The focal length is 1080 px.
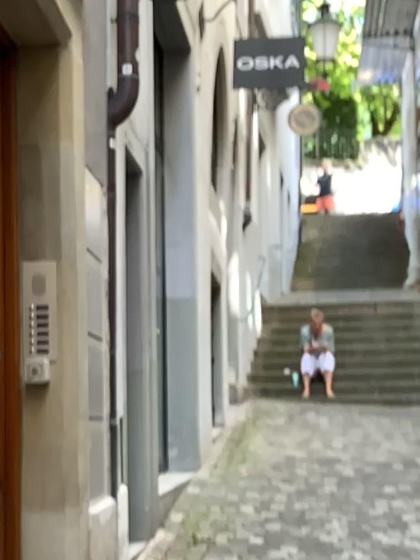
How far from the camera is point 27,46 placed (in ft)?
12.0

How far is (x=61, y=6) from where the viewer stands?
3.60 metres

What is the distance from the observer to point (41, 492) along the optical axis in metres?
3.58

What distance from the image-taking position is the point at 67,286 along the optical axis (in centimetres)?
384

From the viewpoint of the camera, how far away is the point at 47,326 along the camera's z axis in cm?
369

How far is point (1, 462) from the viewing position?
135 inches
